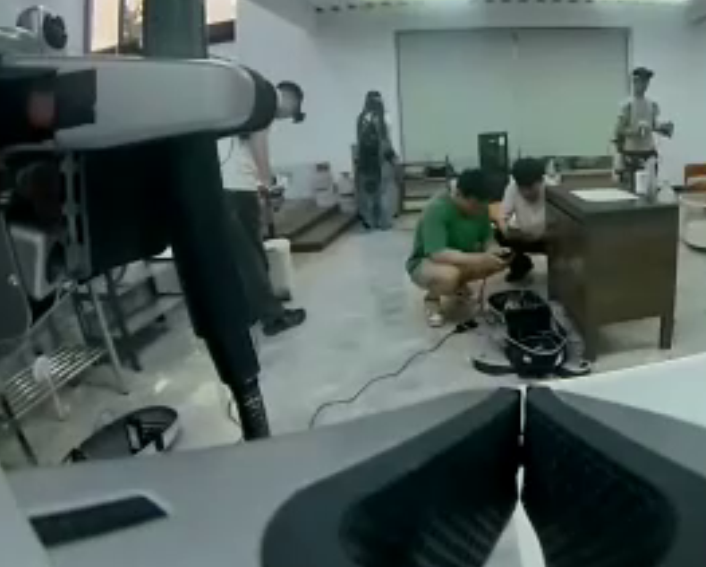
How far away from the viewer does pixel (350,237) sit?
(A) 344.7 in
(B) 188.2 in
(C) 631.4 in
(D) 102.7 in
(B) 188.2 in

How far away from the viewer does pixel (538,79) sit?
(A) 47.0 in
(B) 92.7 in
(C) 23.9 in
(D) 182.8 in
(D) 182.8 in

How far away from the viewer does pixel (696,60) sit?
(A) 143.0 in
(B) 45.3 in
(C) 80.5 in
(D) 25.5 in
(A) 143.0 in

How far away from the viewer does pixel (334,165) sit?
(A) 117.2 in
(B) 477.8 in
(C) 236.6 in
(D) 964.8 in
(C) 236.6 in

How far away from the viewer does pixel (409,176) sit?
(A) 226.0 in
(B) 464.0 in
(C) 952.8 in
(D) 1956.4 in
(A) 226.0 in

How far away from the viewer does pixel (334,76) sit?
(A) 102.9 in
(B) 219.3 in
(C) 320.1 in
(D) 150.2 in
(B) 219.3 in

